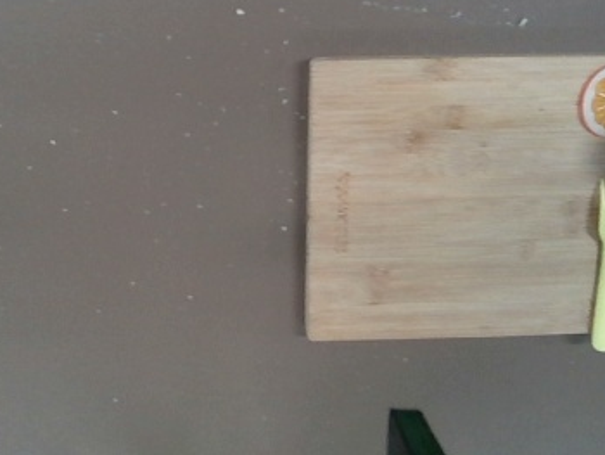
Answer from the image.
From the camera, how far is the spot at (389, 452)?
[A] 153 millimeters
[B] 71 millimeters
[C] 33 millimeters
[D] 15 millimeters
[A]
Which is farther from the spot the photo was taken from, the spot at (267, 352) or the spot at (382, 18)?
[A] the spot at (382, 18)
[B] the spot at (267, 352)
[B]
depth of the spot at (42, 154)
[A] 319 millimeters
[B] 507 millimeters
[B]
